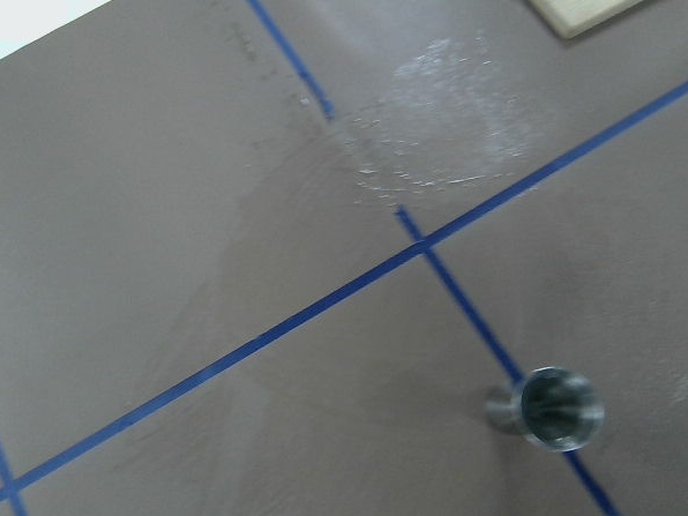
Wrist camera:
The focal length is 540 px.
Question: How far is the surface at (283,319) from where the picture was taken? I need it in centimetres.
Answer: Somewhere near 45.9 centimetres.

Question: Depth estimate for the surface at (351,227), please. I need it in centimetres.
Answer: 47.8 centimetres or so.

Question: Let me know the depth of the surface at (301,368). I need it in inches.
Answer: Depth: 17.6 inches.

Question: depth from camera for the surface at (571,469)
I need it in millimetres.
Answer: Its depth is about 412 millimetres.

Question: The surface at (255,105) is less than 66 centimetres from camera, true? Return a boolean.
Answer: true

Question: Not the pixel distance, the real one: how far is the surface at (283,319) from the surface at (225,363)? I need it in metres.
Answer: Best guess: 0.061 metres.

